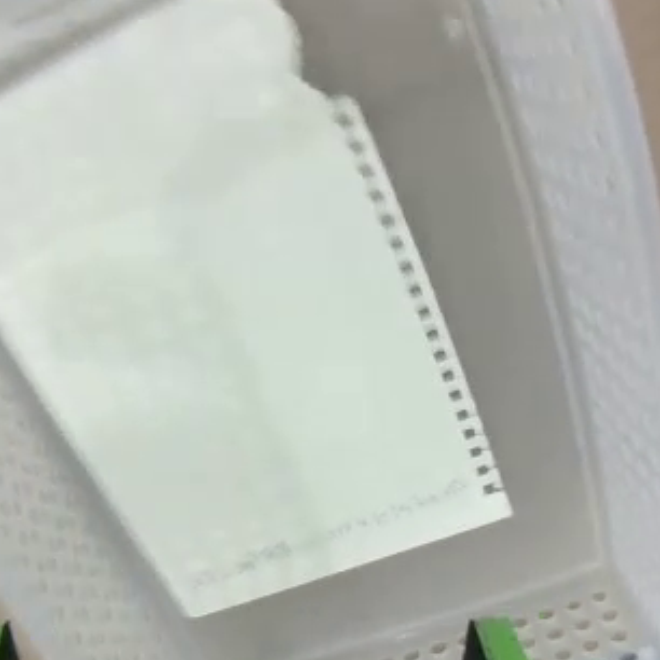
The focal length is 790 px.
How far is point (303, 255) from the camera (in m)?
0.251
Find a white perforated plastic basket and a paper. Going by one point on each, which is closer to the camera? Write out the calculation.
White perforated plastic basket: pixel (447, 5), depth ≈ 21.0 cm
Paper: pixel (169, 225), depth ≈ 24.7 cm
Depths: 21.0 < 24.7
Closer to the camera: white perforated plastic basket
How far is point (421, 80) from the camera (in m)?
0.222
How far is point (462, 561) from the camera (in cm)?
31.1
